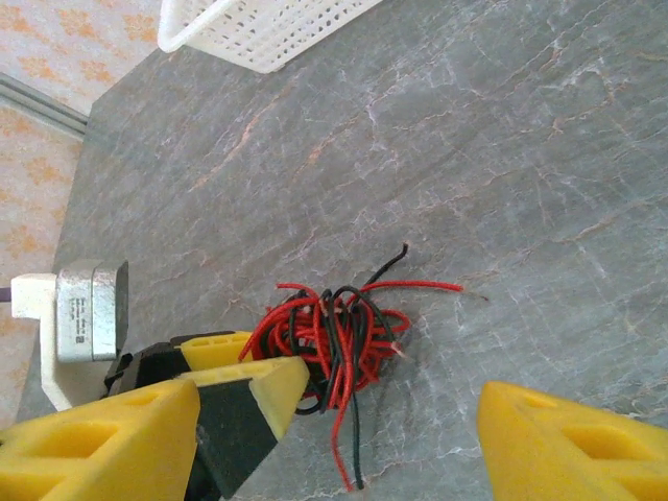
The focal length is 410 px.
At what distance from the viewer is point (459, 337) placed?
0.241m

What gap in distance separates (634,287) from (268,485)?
26.3 cm

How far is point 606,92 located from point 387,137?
144mm

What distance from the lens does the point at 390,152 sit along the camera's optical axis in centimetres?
31.1

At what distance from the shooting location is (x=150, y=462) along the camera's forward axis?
0.072m

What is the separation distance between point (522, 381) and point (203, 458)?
0.537 ft

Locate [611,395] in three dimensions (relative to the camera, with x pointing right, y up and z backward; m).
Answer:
(0.129, -0.070, -0.191)

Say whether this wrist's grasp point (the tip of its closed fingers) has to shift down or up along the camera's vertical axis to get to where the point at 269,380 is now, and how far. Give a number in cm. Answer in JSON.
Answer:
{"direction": "down", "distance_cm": 2.9}

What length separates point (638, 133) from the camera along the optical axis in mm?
216

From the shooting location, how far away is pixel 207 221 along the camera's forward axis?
0.429 m

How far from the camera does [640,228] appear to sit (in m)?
0.203

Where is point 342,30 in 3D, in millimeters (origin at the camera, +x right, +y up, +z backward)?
(4, 207, -388)

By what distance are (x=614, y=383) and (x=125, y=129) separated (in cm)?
68.8

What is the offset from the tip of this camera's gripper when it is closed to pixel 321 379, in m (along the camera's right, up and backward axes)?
(-0.010, -0.040, -0.138)

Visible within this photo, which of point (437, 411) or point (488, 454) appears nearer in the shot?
point (488, 454)

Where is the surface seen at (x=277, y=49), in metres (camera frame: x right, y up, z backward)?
(-0.059, 0.190, -0.390)

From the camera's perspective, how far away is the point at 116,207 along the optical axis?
0.574m

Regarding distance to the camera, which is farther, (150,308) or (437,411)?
(150,308)

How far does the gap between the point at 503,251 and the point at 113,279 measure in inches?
8.18

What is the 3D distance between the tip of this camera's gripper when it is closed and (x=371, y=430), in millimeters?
183

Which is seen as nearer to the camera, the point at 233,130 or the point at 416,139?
the point at 416,139

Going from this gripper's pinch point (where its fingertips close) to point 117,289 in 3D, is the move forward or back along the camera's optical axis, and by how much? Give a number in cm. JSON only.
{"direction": "forward", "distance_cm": 9.3}

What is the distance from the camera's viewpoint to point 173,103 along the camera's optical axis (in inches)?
22.03

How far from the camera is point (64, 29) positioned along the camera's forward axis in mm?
628

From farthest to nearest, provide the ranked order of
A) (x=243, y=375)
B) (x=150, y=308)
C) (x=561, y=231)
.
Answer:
(x=150, y=308) → (x=561, y=231) → (x=243, y=375)

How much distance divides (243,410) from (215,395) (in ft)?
0.052

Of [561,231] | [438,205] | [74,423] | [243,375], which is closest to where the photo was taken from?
[74,423]
